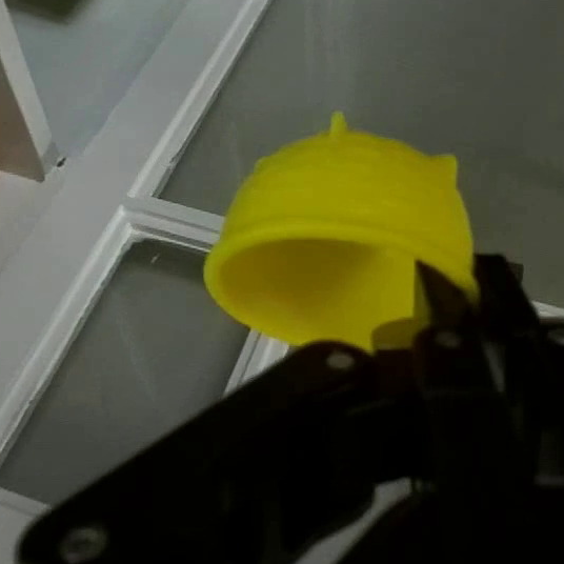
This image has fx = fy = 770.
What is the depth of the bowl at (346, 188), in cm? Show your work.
Actual span ≈ 5.2 cm
Edges: (233, 198), (477, 291)
Span in the image = √((477 − 233)² + (291 − 198)²) = 261 px
Distance = focal length × actual span / span in the image = 770 × 5.2 / 261 = 15.3 cm
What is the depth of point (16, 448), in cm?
46.5
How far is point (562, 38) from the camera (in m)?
0.743
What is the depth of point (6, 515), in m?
0.409
